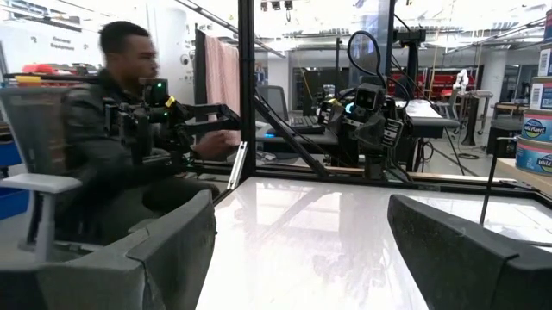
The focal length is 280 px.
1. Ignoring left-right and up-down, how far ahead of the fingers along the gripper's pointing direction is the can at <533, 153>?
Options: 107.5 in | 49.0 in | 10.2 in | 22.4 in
10.2 in
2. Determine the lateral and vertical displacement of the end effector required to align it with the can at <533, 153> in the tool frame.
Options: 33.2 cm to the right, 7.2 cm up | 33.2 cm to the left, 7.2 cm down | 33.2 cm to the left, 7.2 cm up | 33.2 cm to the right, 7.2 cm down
33.2 cm to the right, 7.2 cm down
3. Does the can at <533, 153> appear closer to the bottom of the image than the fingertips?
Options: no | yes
no
